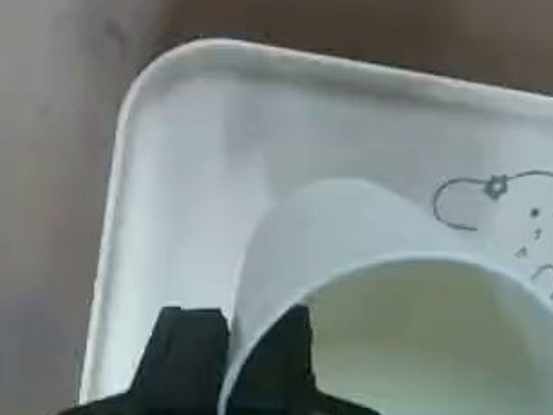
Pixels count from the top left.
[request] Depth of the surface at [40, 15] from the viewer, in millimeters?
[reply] It's roughly 231 millimeters from the lens.
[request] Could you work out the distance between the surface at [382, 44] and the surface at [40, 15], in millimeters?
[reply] Best guess: 119 millimeters.
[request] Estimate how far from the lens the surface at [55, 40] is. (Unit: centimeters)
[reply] Looks like 23.5 centimeters.
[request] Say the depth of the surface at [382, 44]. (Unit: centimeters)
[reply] Its depth is about 24.8 centimeters.
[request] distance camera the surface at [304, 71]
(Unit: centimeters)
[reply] I'd say 24.5 centimeters.
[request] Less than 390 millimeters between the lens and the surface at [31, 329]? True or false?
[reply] True
